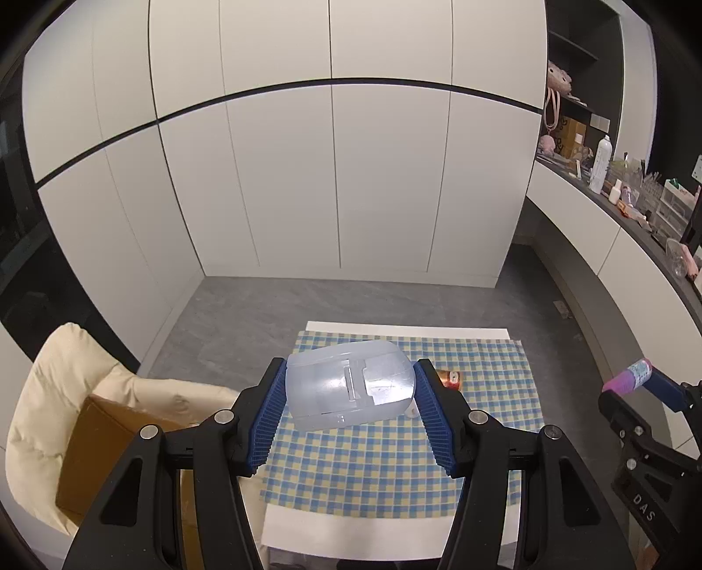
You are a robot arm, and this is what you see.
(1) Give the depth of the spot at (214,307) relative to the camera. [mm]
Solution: Approx. 1398mm.
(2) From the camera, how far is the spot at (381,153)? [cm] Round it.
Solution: Approx. 102cm.
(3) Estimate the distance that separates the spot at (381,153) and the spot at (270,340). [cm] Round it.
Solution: Approx. 98cm.
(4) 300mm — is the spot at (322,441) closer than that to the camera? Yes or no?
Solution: No.
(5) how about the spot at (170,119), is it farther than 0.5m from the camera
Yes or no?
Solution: Yes.
